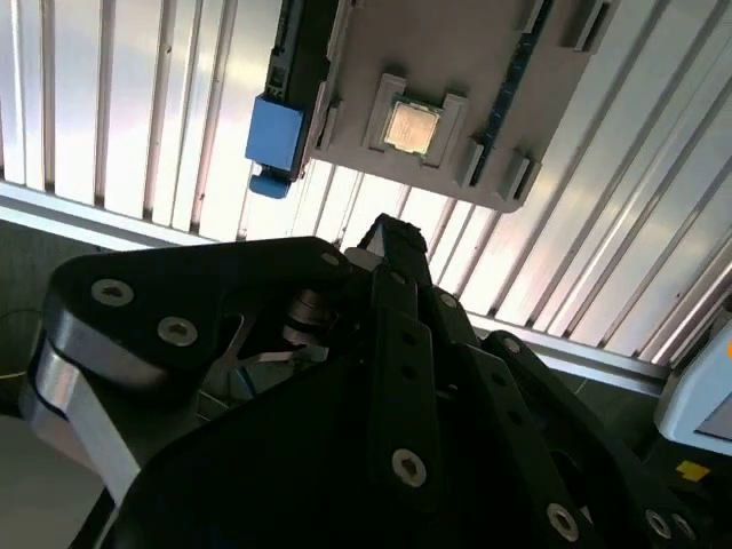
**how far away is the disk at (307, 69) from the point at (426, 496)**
16.9 centimetres

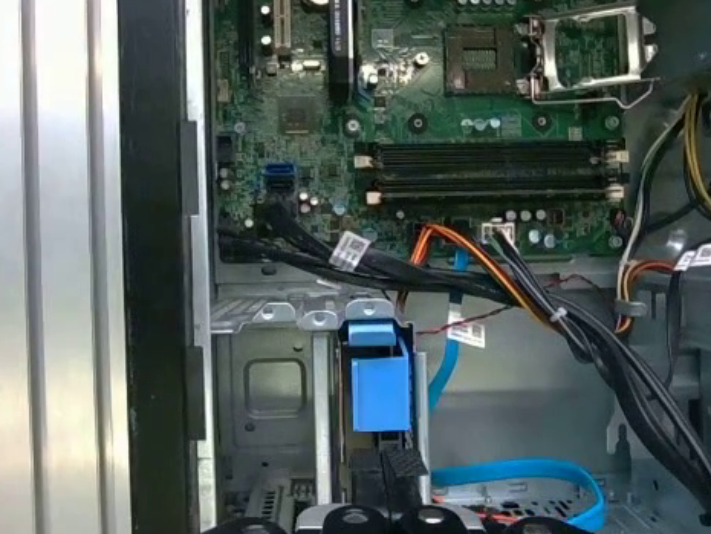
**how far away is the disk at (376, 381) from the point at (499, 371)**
18.7 centimetres

